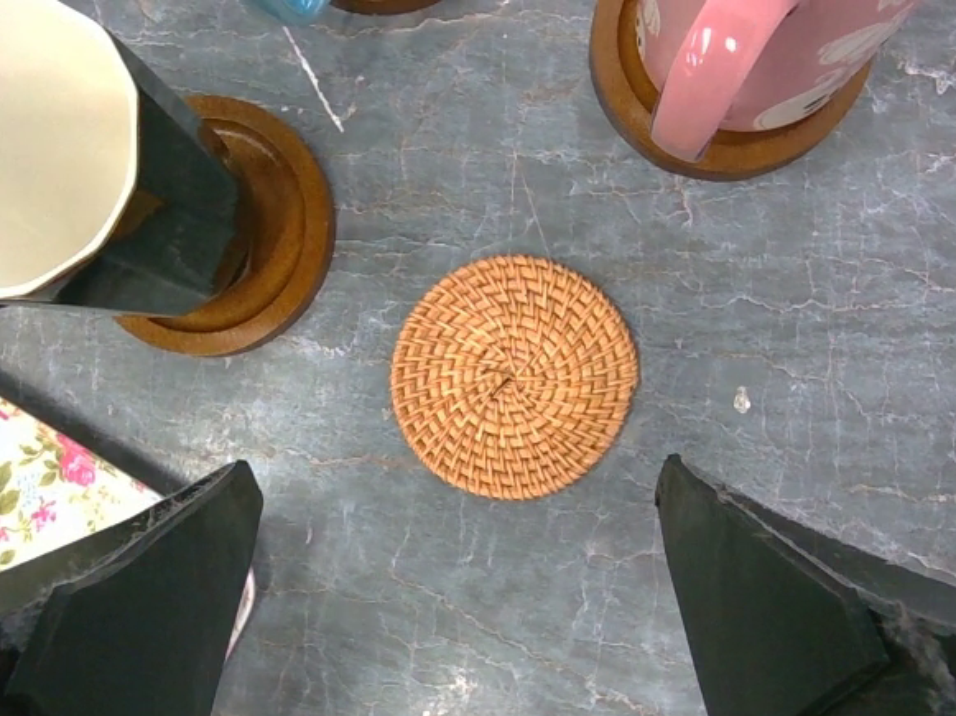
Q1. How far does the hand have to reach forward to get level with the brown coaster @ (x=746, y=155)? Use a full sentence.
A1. The forward offset of the brown coaster @ (x=746, y=155) from the gripper's fingertips along the gripper's pointing direction is 16.6 centimetres.

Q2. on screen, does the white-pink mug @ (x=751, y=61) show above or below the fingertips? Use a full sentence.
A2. The white-pink mug @ (x=751, y=61) appears above the fingertips in the photo.

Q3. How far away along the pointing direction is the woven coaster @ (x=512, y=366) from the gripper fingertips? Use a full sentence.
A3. The approach-axis offset between the TCP and the woven coaster @ (x=512, y=366) is 11.0 centimetres.

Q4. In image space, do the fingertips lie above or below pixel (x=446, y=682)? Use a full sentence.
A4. In the image, the fingertips are above pixel (x=446, y=682).

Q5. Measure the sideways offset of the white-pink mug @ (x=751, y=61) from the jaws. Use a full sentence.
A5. The horizontal offset in the image from the tool tip to the white-pink mug @ (x=751, y=61) is 7.2 centimetres to the right.

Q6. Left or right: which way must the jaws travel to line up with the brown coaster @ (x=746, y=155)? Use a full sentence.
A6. Relative to the gripper, the brown coaster @ (x=746, y=155) is on the right.

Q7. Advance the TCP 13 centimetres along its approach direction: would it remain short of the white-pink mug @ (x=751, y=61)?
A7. No

